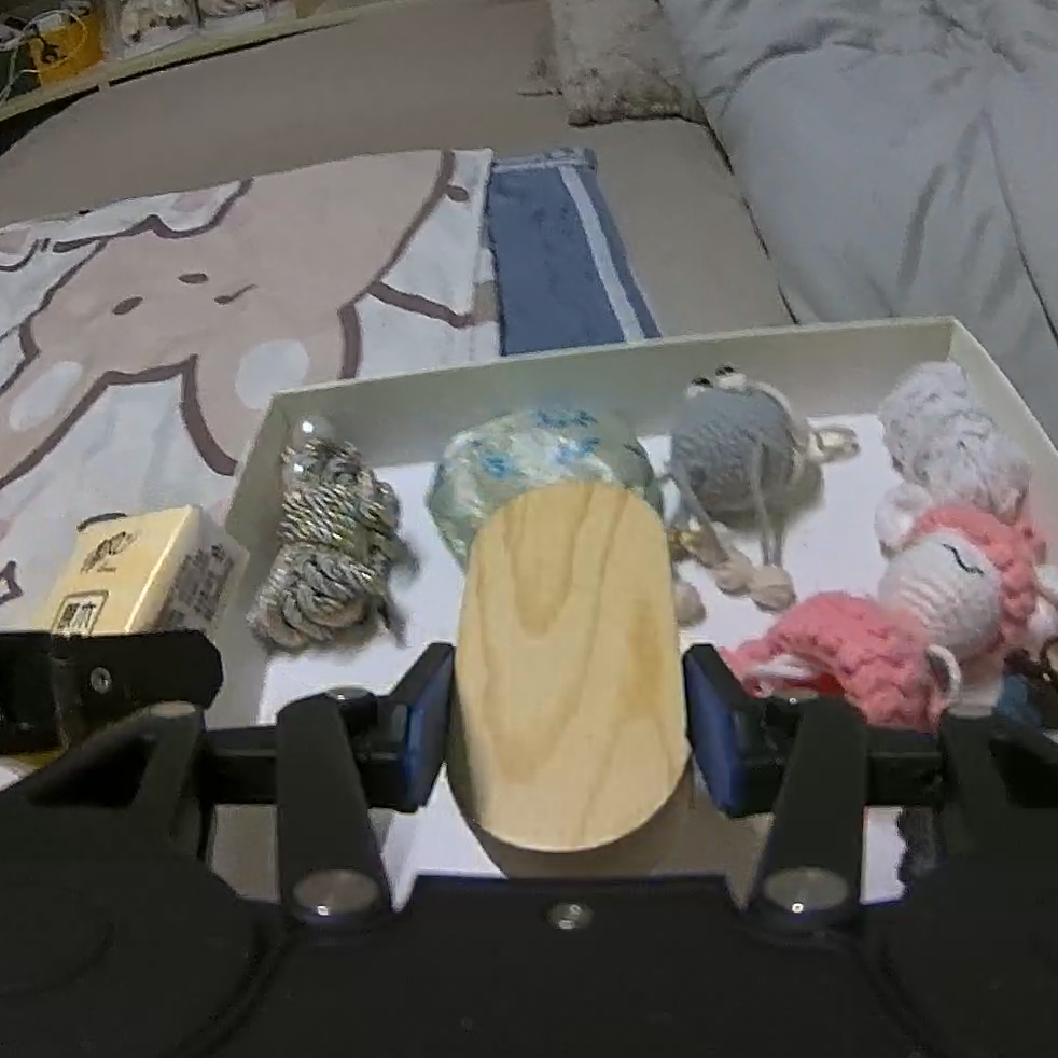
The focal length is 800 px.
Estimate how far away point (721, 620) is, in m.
0.289
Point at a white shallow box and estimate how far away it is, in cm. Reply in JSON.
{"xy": [832, 370], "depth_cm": 35.0}
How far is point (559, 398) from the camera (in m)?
0.351
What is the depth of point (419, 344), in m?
0.424
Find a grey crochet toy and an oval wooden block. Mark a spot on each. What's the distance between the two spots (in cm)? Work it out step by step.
Grey crochet toy: pixel (742, 451), depth ≈ 29.7 cm
Oval wooden block: pixel (569, 637), depth ≈ 13.3 cm
Difference across the image ≈ 7.1 cm
Depth difference = 29.7 − 13.3 = 16.4 cm
Distance = √(difference across the image² + depth difference²) = √(7.1² + 16.4²) = 17.9 cm
